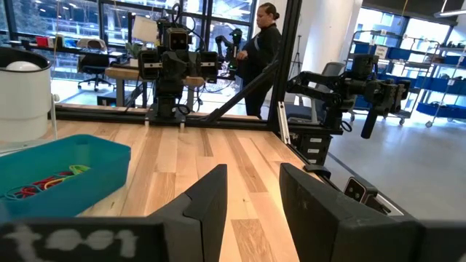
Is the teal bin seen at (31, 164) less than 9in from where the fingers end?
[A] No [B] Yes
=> A
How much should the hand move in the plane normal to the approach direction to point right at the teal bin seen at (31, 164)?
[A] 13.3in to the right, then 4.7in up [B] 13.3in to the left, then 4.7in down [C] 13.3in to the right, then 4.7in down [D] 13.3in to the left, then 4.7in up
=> B
